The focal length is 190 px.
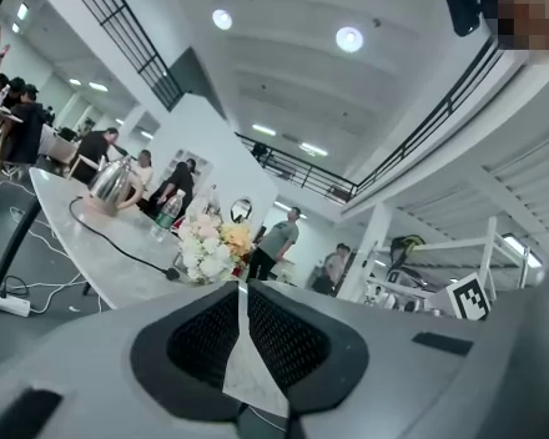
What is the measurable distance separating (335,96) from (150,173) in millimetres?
4917

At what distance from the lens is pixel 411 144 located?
304.4cm

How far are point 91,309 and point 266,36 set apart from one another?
5.67 metres

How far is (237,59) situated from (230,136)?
8.701 ft

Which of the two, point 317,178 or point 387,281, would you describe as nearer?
point 387,281

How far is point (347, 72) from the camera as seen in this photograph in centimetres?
364.3

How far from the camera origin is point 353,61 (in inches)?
129.65

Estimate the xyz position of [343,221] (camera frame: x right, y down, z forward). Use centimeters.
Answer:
(181.1, 7.4, 498.4)

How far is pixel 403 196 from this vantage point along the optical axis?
255.1 cm

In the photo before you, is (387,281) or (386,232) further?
(386,232)

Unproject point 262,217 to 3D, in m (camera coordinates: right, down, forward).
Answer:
(-0.243, -0.035, 3.991)

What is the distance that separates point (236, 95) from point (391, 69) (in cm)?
497.6

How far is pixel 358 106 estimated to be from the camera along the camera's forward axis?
4.46 m

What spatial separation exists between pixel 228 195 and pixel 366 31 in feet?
14.42

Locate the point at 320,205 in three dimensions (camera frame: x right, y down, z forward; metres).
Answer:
(1.315, -0.395, 5.494)

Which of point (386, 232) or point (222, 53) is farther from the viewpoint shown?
point (222, 53)

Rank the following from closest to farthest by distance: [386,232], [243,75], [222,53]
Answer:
[386,232], [222,53], [243,75]

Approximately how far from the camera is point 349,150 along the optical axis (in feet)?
19.10

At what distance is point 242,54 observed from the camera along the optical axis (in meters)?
4.01

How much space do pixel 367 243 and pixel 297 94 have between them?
4.55 metres

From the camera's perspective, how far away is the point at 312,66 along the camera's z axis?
3.84m

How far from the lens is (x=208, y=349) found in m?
0.08

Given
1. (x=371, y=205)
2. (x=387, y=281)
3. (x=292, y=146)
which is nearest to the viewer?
(x=387, y=281)
